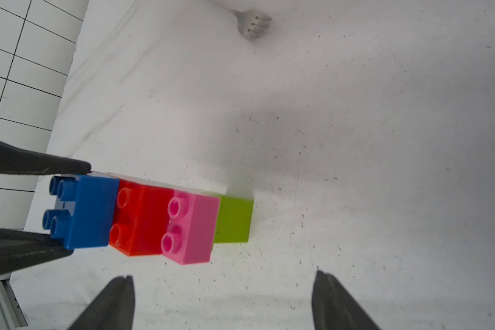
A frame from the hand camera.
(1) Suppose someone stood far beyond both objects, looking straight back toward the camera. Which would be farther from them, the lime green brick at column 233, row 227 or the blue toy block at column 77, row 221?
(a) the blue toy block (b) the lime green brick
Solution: a
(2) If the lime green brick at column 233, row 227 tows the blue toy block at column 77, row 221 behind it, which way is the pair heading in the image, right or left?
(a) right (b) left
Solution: a
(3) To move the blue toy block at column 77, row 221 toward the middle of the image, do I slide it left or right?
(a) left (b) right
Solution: b
